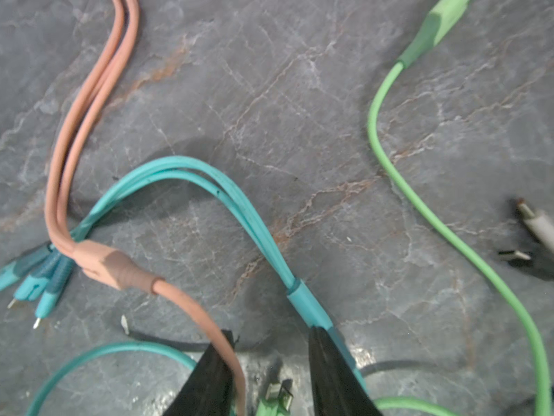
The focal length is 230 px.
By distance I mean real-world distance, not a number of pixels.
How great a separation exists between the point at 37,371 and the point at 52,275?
0.050 metres

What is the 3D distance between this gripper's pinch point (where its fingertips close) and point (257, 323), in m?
0.019

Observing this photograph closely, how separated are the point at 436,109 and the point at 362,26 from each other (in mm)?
51

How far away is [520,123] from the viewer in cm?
10.9

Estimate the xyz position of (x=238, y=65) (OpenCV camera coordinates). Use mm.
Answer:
(-20, -66, 115)

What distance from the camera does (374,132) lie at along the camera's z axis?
4.18 inches

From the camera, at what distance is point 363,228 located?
11.1 cm

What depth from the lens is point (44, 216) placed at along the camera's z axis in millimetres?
117

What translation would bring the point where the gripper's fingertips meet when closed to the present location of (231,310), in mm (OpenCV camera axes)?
(-18, -3, 18)

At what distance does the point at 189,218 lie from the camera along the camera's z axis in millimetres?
114

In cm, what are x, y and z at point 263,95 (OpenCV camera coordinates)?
(-0.7, -5.2, 11.4)

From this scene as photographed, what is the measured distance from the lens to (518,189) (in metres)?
0.108

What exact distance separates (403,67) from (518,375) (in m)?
0.137

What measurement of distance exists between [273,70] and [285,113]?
2.1 cm

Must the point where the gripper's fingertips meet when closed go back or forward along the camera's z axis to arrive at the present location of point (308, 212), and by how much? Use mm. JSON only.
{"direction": "forward", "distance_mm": 17}

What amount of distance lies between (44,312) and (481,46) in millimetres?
239

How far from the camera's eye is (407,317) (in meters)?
0.109

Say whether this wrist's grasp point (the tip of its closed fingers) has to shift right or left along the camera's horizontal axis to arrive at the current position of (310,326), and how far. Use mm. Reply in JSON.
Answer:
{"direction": "right", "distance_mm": 19}

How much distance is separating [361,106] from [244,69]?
60 mm

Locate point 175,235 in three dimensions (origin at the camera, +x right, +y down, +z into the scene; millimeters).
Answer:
(-51, 13, 115)

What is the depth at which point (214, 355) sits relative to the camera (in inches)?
2.98

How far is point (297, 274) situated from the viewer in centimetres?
11.2
